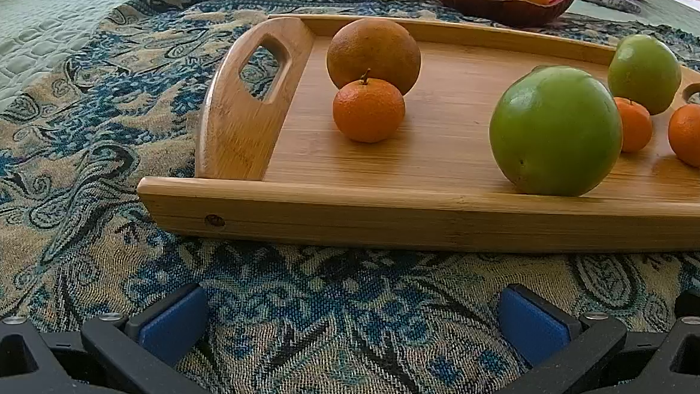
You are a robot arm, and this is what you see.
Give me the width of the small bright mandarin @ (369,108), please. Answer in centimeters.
Around 3.5 centimeters across.

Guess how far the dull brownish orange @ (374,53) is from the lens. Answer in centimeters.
Its depth is about 22.4 centimeters.

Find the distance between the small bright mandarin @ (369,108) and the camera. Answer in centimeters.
The depth is 20.6 centimeters.

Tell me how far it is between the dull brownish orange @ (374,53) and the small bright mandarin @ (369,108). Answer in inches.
Approximately 1.4 inches.

